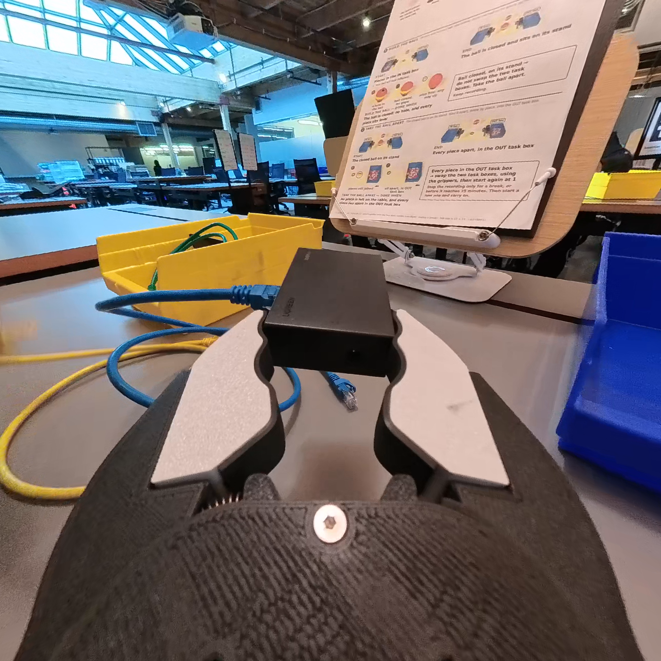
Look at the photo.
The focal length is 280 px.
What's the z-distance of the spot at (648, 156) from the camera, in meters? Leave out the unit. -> 1.673
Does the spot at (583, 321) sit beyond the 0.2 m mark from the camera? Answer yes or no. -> Yes.
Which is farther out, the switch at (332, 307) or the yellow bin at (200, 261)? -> yellow bin
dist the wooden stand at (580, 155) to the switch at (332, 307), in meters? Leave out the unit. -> 0.361
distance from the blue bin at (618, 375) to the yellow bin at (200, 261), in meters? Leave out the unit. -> 0.447
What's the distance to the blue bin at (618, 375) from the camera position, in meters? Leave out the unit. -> 0.259
